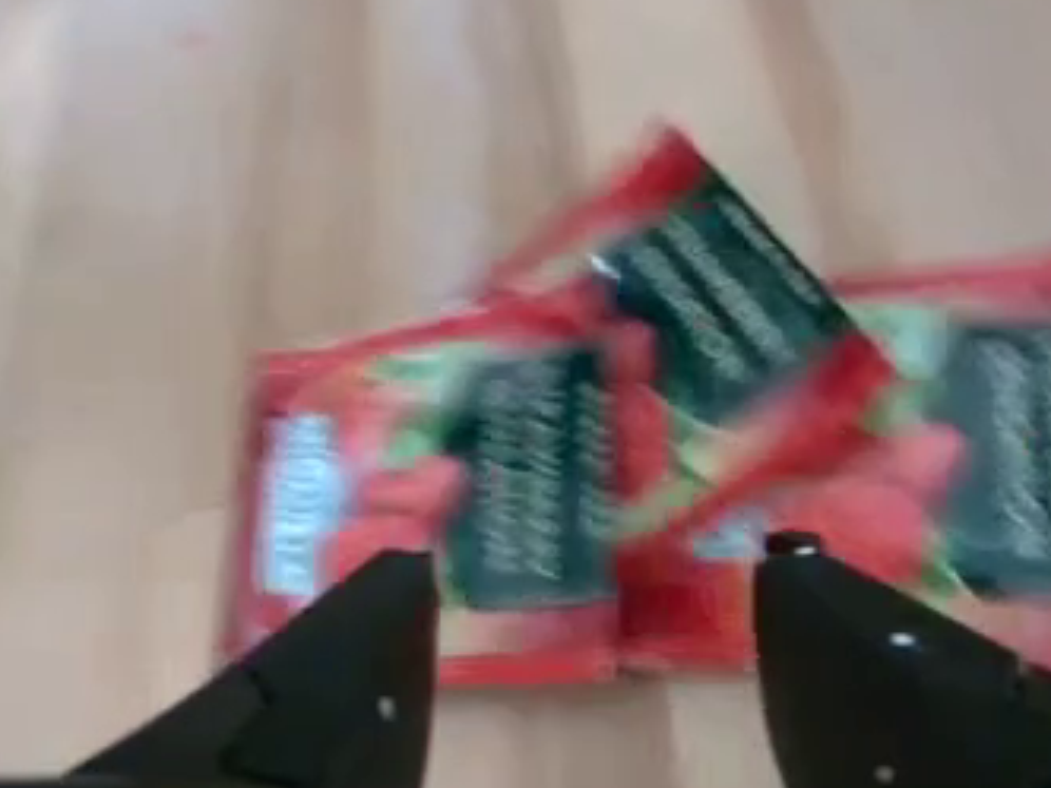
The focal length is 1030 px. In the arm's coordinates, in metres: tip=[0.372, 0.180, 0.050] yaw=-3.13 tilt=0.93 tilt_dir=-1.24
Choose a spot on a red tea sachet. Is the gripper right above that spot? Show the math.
Red tea sachet: at (432, 425)
Going straight down, the gripper lands at: (703, 678)
Offset right in the picture ≈ -0.040 m
Offset up in the picture ≈ 0.044 m
Picture right, in the arm's axes = (cos(yaw), sin(yaw)) = (cos(-3.13), sin(-3.13)) = (-1.000, -0.012)
Picture up, in the arm's axes = (-sin(yaw), cos(yaw)) = (0.012, -1.000)
Move = offset right × picture right + offset up × picture up = -0.040 × (-1.000, -0.012) + 0.044 × (0.012, -1.000) = (0.041, -0.044) m
New position = tip + move = (0.372, 0.180) + (0.041, -0.044) = (0.413, 0.136) m
Length of the move = √(0.041² + (-0.044)²) = 0.060 m
Lined up (within 0.02 m)? 0.060 ≥ 0.02, so no
